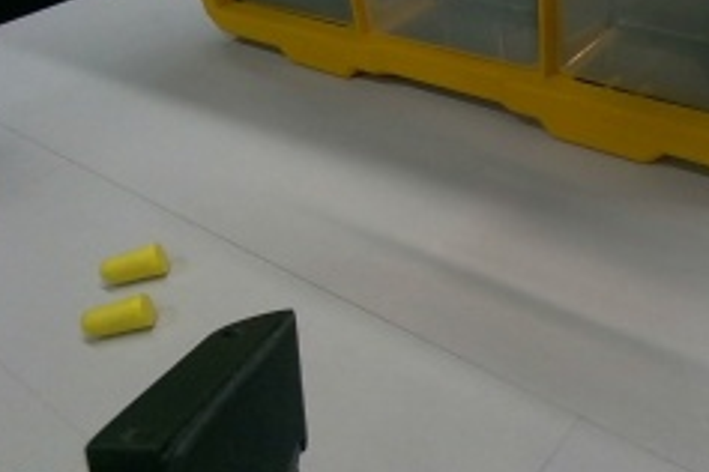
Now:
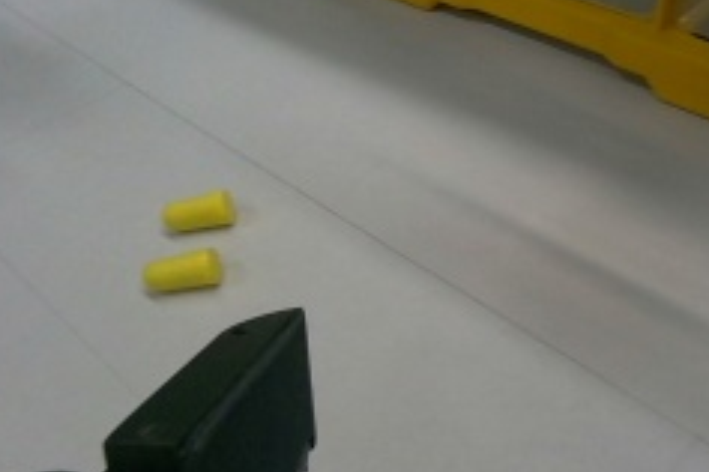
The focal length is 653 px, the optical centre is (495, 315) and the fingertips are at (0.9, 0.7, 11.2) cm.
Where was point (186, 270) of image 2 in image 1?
[122, 314]
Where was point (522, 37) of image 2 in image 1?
[432, 94]
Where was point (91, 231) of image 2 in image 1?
[33, 290]
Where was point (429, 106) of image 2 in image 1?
[347, 159]
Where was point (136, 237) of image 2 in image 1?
[75, 292]
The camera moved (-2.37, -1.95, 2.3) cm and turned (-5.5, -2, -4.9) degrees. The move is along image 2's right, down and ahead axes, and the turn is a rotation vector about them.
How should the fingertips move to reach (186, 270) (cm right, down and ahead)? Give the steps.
In image 1: (122, 314)
Lens distortion: small
Corrected for the turn = (122, 314) rotated by (5.5, 2, 4.9) degrees = (153, 221)
Disparity in y = 221 - 270 = -49 px
Pixels from centre = 221 - 315 = -94 px
Depth = (focal length * move down - pixels from centre * move ahead) / disparity = (653 * (-1.95) - (-94) * 2.3) / (-49) = (-1273.35 - (-216.2)) / (-49) = -1057.15 / (-49) = 21.6 cm
Right of the camera = (x - centre x) * depth / focal length = (186 - 495) * 21.6 / 653 = -10.2 cm
Down from the camera = (y - centre y) * depth / focal length = (270 - 315) * 21.6 / 653 = -1.5 cm
From the fingertips = (right, down, depth) - fingertips = (-10.2, -1.5, 21.6) - (0.9, 0.7, 11.2) = (-11.1, -2.2, 10.4) cm
Between the fingers? no
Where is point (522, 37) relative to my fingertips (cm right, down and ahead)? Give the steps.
In image 1: (432, 94)
Lens distortion: small
Corrected for the turn = (432, 94) rotated by (5.5, 2, 4.9) degrees = (475, 18)
Disparity in x = 475 - 522 = -47 px
Pixels from centre = 475 - 495 = -20 px
Depth = (focal length * move right - pixels from centre * move ahead) / disparity = (653 * (-2.37) - (-20) * 2.3) / (-47) = (-1547.61 - (-46)) / (-47) = -1501.61 / (-47) = 31.9 cm
Right of the camera = (x - centre x) * depth / focal length = (522 - 495) * 31.9 / 653 = 1.3 cm
Down from the camera = (y - centre y) * depth / focal length = (37 - 315) * 31.9 / 653 = -13.6 cm
From the fingertips = (right, down, depth) - fingertips = (1.3, -13.6, 31.9) - (0.9, 0.7, 11.2) = (0.4, -14.3, 20.7) cm
Between the fingers? no
